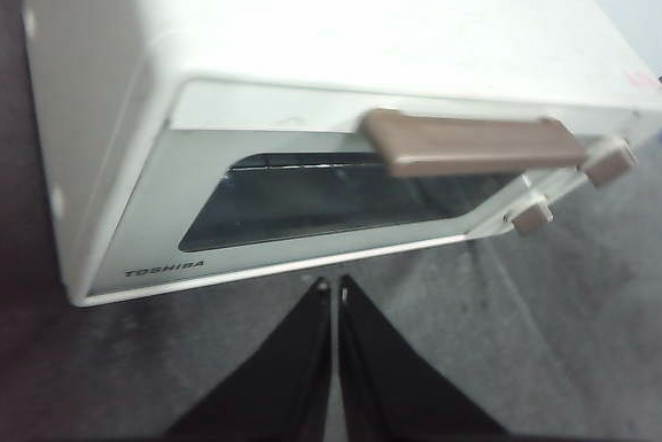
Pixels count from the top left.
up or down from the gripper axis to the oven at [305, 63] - up
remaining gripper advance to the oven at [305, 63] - 5.8cm
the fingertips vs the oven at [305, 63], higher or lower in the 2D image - lower
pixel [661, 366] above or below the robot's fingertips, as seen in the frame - below
